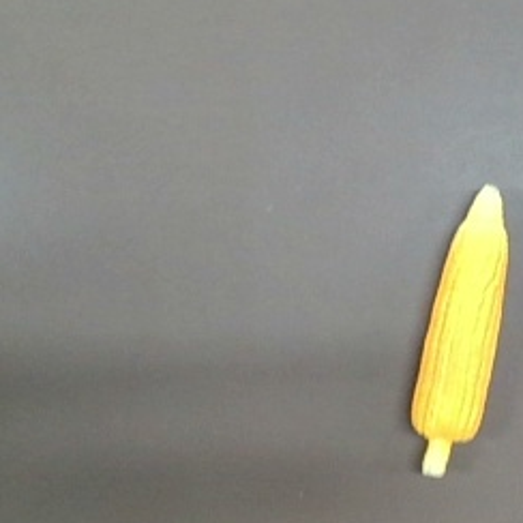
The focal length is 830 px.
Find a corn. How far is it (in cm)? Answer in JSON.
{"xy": [455, 356], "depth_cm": 57.9}
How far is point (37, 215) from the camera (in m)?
0.62
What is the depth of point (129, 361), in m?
0.63
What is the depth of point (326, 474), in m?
0.63
